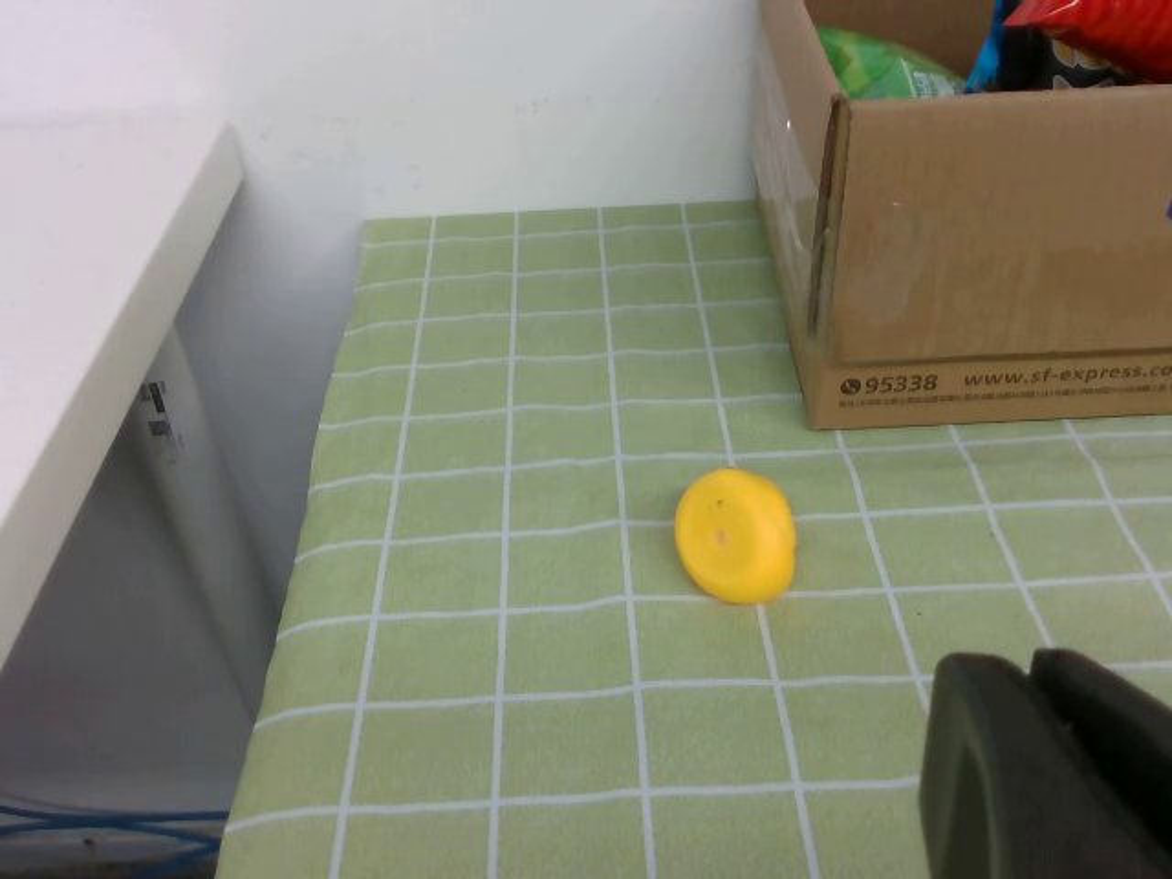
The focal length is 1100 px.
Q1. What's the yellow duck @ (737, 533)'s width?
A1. I'd put it at 4.2 cm.

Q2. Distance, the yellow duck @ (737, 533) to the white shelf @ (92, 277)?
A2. About 28.3 cm.

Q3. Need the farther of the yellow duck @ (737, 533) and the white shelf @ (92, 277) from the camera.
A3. The white shelf is more distant.

